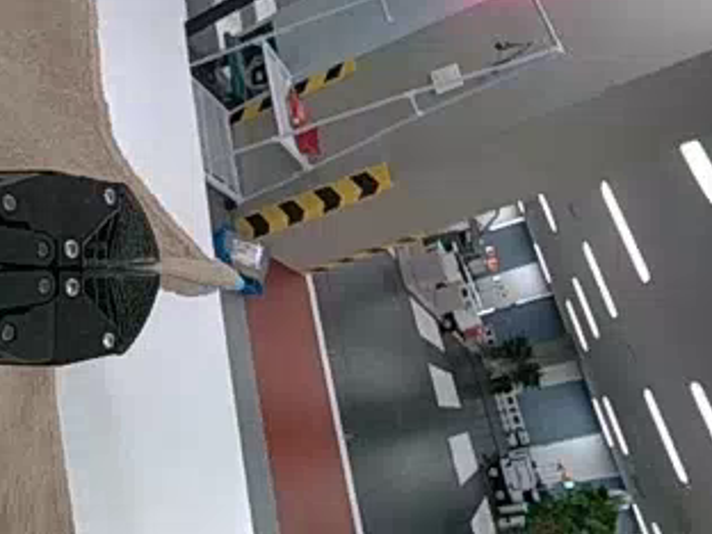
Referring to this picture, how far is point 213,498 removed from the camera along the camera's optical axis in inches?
15.86

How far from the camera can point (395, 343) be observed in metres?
5.25

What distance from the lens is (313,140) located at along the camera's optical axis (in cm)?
215.8

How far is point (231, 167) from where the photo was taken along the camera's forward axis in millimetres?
2411

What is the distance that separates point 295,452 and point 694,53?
2.39 m

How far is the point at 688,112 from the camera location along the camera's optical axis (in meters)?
2.28

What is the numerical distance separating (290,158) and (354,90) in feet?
1.48

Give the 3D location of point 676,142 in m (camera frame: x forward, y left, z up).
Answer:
(2.527, -1.577, 0.614)

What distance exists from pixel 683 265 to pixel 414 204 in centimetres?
351.1

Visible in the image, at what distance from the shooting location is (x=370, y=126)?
229.2 centimetres

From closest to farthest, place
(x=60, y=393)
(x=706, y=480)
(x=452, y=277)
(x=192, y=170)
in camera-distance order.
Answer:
(x=60, y=393), (x=192, y=170), (x=706, y=480), (x=452, y=277)

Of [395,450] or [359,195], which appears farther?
[395,450]

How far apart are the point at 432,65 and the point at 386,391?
288.8 centimetres

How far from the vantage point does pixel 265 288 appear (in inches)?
105.27

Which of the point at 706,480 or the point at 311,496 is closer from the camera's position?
the point at 311,496

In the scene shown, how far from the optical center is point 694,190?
3.96m

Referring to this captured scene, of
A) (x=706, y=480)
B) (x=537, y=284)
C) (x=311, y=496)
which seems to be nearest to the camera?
(x=311, y=496)

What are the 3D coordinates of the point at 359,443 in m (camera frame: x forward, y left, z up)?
(3.319, -0.019, -1.182)

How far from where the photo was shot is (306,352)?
117.45 inches

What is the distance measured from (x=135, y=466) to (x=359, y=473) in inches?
120.14

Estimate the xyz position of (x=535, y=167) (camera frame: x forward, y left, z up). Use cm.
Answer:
(244.7, -86.2, 48.1)

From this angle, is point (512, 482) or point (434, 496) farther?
point (512, 482)

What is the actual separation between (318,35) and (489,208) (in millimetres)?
1303
